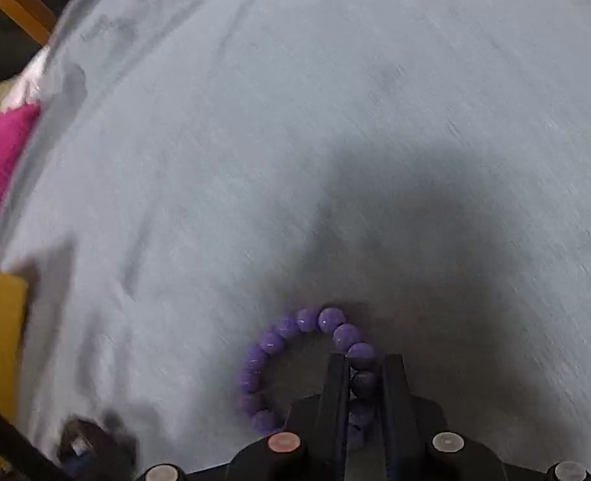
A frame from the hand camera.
- Distance between point (480,80) and point (549,359) please
Options: 128 mm | 44 mm | 75 mm
- 128 mm
- Relative to the camera, is point (87,332) nearer than point (480,80)?
Options: No | Yes
- No
- How far back from the lens is point (332,365)?
Options: 80 mm | 221 mm | 112 mm | 157 mm
- 112 mm
- distance from camera to point (549,359)?
Options: 103 mm | 206 mm | 51 mm | 413 mm
- 103 mm
